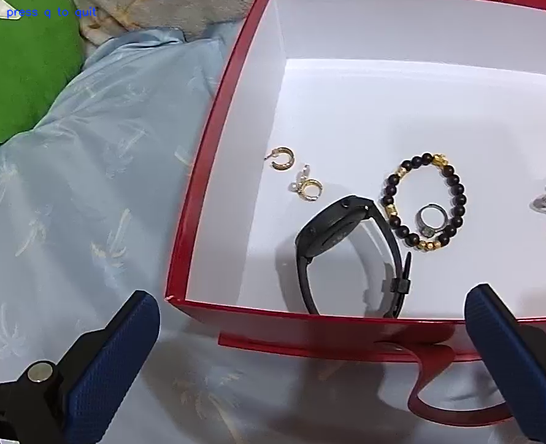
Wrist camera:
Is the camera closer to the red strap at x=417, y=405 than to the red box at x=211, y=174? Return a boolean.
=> True
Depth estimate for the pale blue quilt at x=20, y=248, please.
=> 276 mm.
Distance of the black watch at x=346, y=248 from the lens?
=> 231 mm.
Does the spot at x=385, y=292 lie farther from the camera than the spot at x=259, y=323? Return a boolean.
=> True
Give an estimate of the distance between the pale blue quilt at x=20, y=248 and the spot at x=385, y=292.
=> 293 mm.
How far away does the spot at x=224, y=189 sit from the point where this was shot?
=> 202 mm.
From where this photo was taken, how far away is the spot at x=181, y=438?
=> 187 mm.
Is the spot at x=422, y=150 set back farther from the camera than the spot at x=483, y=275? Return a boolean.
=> True
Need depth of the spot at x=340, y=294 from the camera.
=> 220 mm.
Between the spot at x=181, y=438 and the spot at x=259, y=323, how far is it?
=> 104 mm.
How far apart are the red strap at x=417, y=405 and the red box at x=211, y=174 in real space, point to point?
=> 144 mm.
